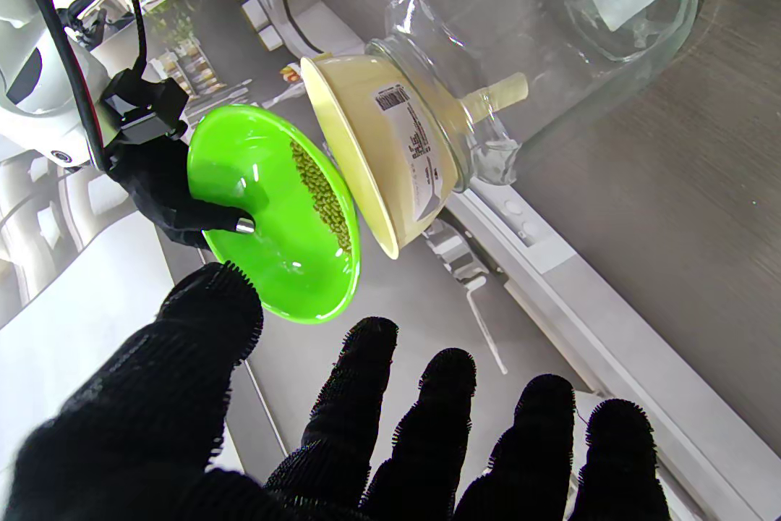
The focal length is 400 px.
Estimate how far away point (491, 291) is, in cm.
50.9
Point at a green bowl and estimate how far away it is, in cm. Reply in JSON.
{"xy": [291, 257], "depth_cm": 35.0}
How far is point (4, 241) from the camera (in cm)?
76.3
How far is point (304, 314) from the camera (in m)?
0.327
